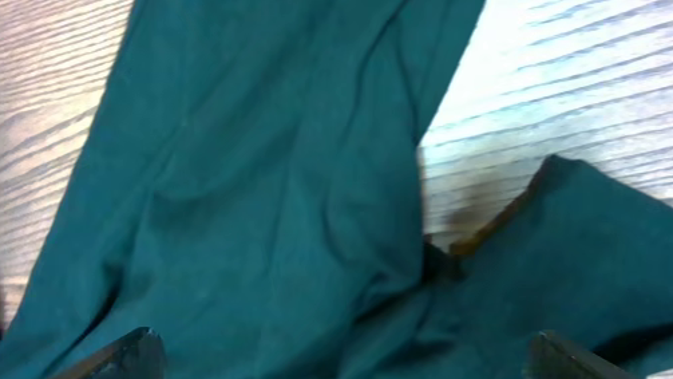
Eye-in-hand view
Operator: From where the camera is, is the surface at [404, 59] the more distant one compared to the surface at [131, 200]?
Robot: Nope.
Operator: How far would I have to move to get from the surface at [131, 200] to the surface at [204, 188] in a straight line?
Robot: I'd say 5.6 cm.
Operator: Estimate the distance that separates the surface at [404, 59] and the surface at [412, 16].
Robot: It comes to 2.3 cm.
Operator: Let me know the depth of the surface at [450, 18].
Robot: Around 23.5 cm.
Operator: Range to the surface at [146, 268]?
Robot: I'd say 30.0 cm.
